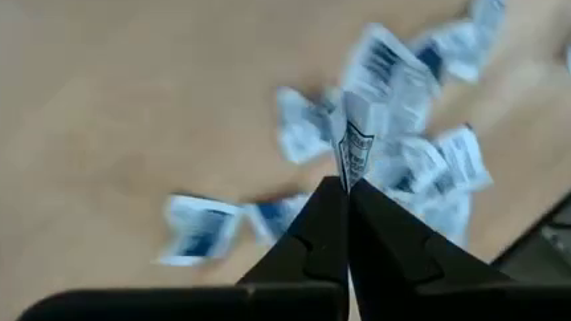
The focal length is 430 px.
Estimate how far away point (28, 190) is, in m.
0.23
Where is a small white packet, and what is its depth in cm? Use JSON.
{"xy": [206, 219], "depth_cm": 26.8}
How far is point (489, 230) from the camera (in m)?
0.37
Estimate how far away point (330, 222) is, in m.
0.08
